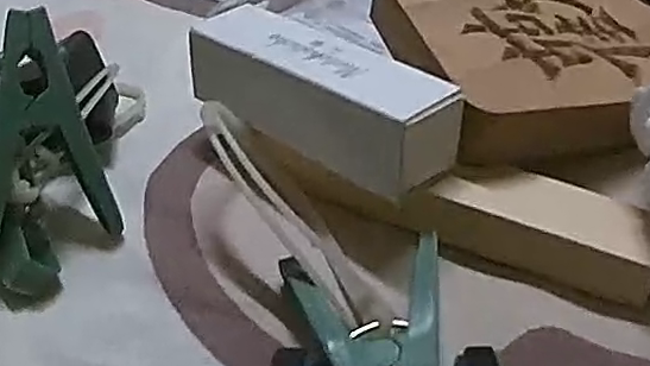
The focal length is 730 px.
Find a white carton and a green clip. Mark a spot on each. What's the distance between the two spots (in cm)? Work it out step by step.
White carton: pixel (368, 117), depth ≈ 13.7 cm
Green clip: pixel (382, 363), depth ≈ 11.8 cm
Gap in the image plane ≈ 4.2 cm
Depth gap = 13.7 - 11.8 = 1.9 cm
Straight-line distance = sqrt(gap in the image plane^2 + depth gap^2) = sqrt(4.2^2 + 1.9^2) = 4.6 cm
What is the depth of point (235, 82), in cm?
15.9
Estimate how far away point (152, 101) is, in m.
0.193
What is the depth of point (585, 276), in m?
0.137
